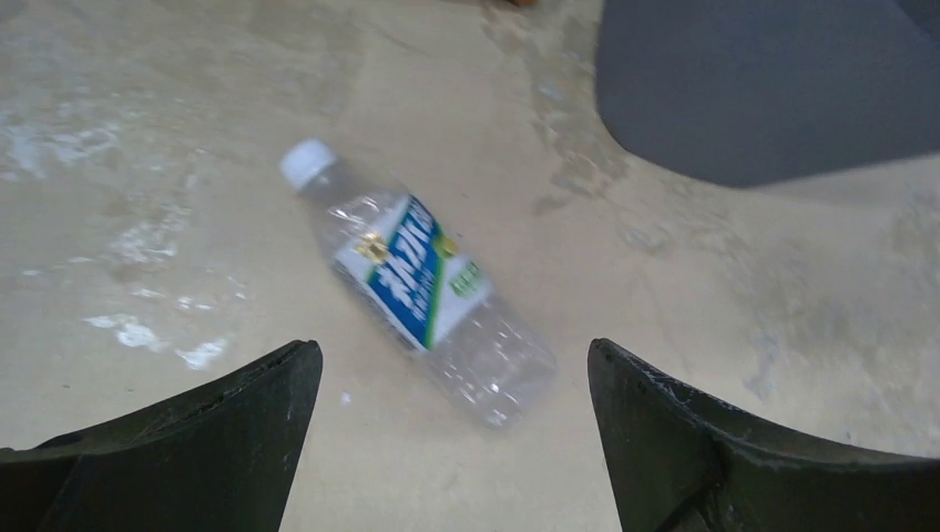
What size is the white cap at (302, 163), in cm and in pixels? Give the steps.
True size: about 3.0 cm
Edges: (285, 178), (326, 145)
Apparent size = sqrt((326 - 285)^2 + (178 - 145)^2) = 53 px
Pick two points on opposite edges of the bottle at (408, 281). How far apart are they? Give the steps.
True size: about 5.8 cm
Edges: (374, 312), (453, 241)
Apparent size = sqrt((453 - 374)^2 + (312 - 241)^2) = 106 px
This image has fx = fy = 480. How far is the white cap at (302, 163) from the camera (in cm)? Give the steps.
Distance from the camera = focal length * true size / apparent size = 480 * 3.0 / 53 = 27.2 cm
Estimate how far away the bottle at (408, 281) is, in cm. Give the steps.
Distance from the camera = focal length * true size / apparent size = 480 * 5.8 / 106 = 26.3 cm
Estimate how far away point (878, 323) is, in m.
0.46
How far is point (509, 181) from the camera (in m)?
0.35
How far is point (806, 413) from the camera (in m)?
0.42
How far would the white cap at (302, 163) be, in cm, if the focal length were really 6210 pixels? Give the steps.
Distance from the camera = focal length * true size / apparent size = 6210 * 3.0 / 53 = 351.5 cm
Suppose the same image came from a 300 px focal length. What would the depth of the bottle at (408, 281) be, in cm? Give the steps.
Distance from the camera = focal length * true size / apparent size = 300 * 5.8 / 106 = 16.4 cm
